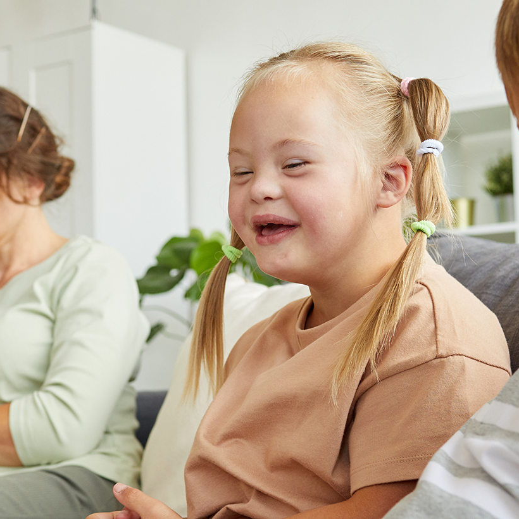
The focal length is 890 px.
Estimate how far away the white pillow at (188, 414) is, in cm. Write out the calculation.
Opposite edges: (296, 282), (170, 508)
Real span ~ 39.5 cm
Apparent span = sqrt((296 - 170)**2 + (508 - 282)**2) = 259 px
Depth = focal length * real span / apparent span = 890 * 39.5 / 259 = 135.7 cm
